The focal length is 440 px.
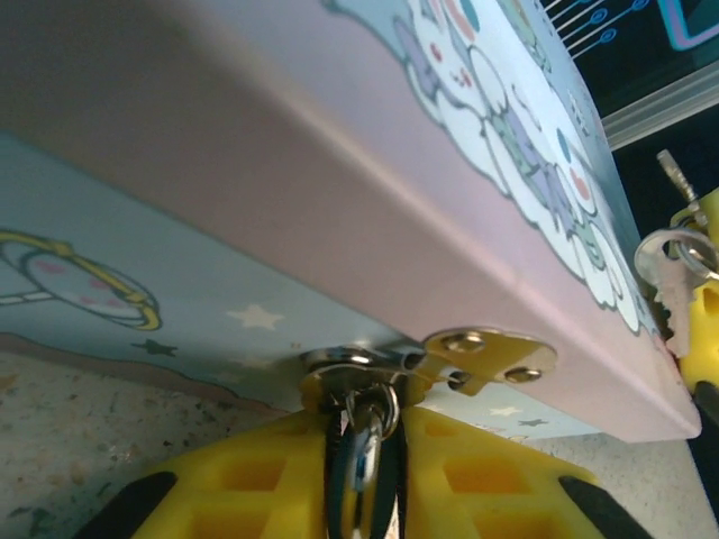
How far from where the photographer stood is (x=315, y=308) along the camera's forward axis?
2.10 inches

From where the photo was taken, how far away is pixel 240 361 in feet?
0.23

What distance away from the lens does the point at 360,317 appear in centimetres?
5.5

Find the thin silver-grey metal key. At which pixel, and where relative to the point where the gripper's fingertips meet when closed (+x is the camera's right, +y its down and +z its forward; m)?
(665, 256), offset (0.064, -0.037, 0.000)

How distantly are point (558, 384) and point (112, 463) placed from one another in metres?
0.08

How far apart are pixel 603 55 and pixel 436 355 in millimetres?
636

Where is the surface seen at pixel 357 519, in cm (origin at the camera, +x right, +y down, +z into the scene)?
(0.0, 3.8, 6.7)

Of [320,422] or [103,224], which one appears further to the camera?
[320,422]

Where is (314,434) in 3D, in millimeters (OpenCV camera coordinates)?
(-8, 29, 76)

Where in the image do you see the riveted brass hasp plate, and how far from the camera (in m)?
(490, 355), 0.058 m

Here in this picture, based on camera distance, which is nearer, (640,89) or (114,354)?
(114,354)

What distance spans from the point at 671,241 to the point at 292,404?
0.09 m

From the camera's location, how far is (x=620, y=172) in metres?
0.66

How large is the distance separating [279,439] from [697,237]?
0.09 metres

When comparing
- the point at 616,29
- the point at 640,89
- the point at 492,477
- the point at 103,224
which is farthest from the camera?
the point at 640,89

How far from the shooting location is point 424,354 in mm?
63

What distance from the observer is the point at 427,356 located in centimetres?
6.2

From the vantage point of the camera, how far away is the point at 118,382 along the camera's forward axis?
0.265 feet

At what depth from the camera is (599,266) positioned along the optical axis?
7.3 centimetres
